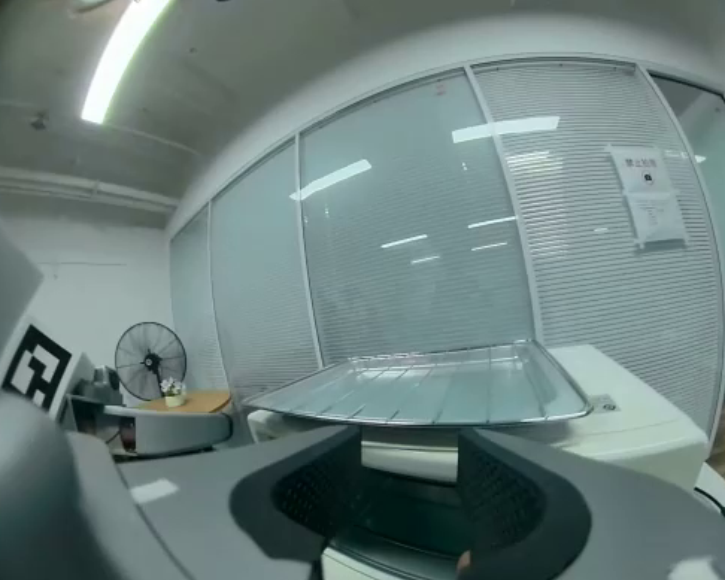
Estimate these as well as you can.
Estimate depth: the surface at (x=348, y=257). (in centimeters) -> about 112.0 cm
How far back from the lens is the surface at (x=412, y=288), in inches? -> about 37.4 in
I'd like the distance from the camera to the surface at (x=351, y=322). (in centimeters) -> about 110.4 cm
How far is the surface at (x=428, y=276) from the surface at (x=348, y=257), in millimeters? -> about 414 mm
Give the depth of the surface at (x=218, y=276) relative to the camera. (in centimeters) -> about 172.5 cm
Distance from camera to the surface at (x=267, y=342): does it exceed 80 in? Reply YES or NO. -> NO
